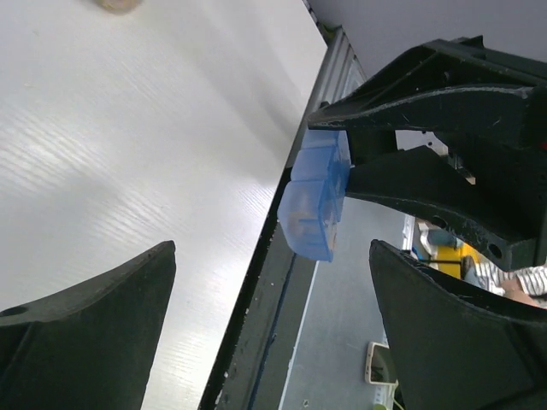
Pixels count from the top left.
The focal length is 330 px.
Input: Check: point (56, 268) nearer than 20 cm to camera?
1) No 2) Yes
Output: 1)
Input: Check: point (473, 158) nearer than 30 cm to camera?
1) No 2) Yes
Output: 2)
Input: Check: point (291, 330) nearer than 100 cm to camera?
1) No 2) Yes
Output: 2)
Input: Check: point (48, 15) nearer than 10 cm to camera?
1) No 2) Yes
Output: 1)
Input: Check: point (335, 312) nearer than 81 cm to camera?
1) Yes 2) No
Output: 1)
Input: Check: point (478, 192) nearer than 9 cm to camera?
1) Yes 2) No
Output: 2)
